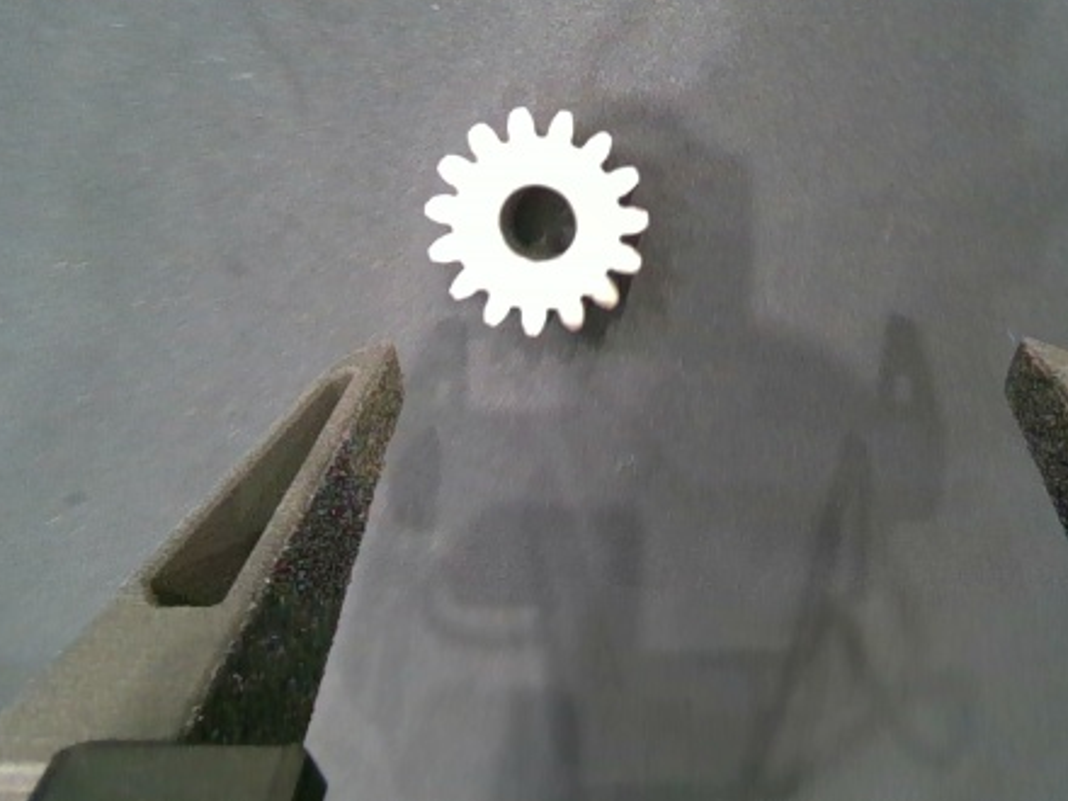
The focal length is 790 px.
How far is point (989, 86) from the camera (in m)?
0.169
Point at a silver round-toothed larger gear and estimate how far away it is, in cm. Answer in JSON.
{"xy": [537, 246], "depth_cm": 16.5}
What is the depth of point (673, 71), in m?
0.167
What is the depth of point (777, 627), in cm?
20.1
